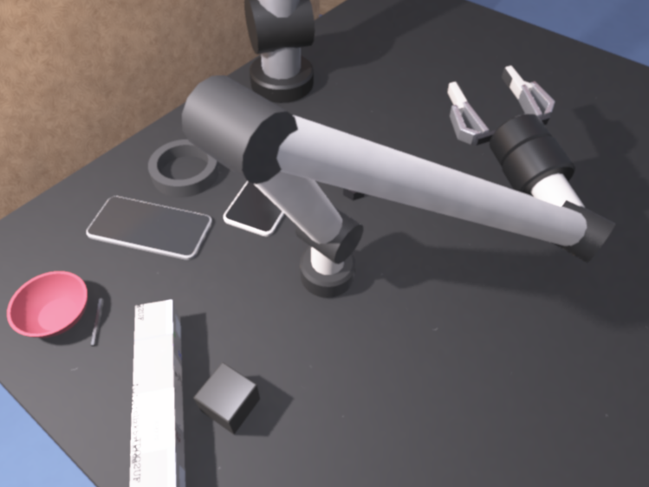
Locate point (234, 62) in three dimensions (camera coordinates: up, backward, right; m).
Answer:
(0.461, -1.221, -0.230)

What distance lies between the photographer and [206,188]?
71.8 centimetres

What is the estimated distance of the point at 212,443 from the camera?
1.657ft

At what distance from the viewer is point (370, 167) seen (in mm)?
370

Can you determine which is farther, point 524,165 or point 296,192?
point 524,165

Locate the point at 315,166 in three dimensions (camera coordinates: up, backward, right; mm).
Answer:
(56, -349, -6)

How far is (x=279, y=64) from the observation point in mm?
812

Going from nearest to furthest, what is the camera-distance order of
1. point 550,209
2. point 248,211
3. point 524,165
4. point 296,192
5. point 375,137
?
point 296,192 → point 550,209 → point 524,165 → point 248,211 → point 375,137

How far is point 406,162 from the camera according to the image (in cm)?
39.1

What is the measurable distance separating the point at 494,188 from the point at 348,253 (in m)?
0.183

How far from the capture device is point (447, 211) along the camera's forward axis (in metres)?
0.435

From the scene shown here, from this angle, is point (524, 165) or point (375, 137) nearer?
point (524, 165)

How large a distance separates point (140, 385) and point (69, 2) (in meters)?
0.693

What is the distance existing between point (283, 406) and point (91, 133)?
75.2 centimetres

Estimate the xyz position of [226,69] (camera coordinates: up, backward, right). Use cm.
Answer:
(44.0, -121.1, -24.8)

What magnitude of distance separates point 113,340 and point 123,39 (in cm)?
64.8

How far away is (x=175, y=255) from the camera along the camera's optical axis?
639 mm

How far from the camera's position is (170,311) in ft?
1.792

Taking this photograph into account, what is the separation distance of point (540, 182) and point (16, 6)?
0.828m

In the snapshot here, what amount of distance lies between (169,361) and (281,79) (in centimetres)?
53.2

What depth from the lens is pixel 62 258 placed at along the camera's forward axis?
0.640 metres

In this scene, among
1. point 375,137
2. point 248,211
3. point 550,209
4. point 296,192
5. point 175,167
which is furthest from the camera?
point 375,137

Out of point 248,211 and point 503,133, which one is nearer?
point 503,133
